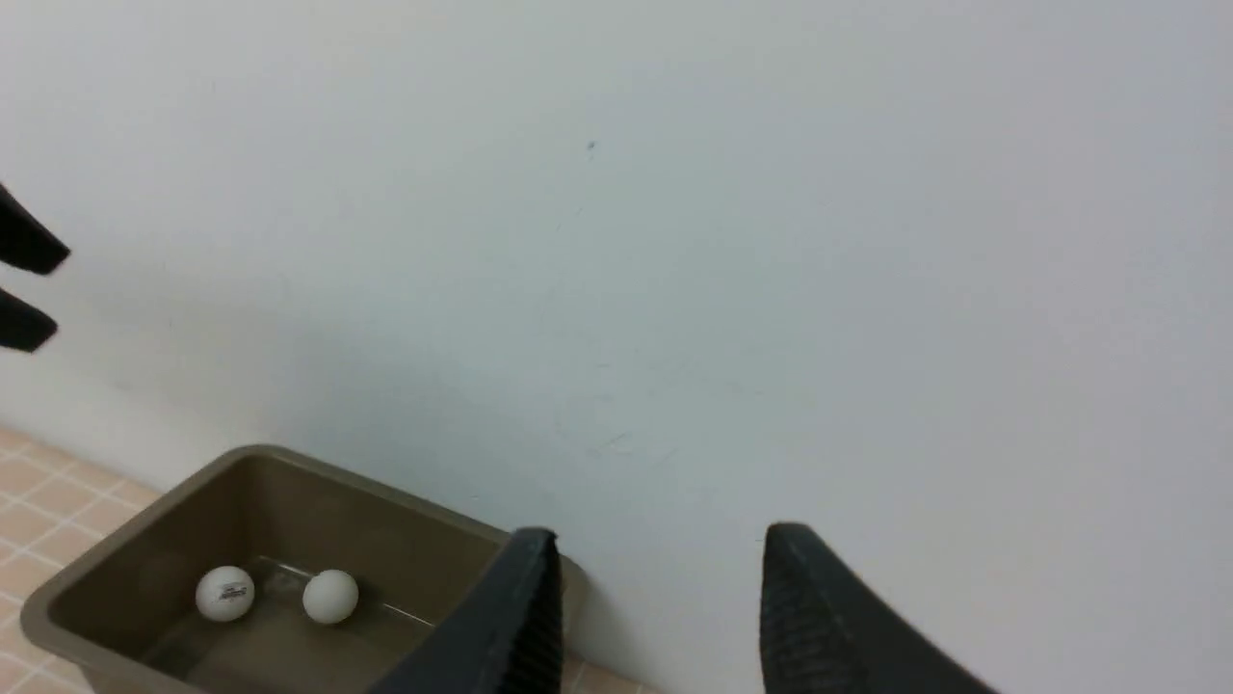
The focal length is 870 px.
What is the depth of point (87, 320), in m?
0.714
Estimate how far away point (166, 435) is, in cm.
74.5
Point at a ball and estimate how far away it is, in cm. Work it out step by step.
Location: (331, 591)
Endpoints: (306, 585), (354, 608)
Size in the image = √((354 − 306)² + (608 − 585)²) = 53 px
Physical size ≈ 4.0 cm
Depth = focal length × physical size ÷ size in the image = 870 × 4.0 ÷ 53 = 65.7 cm
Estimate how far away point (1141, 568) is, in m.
0.558
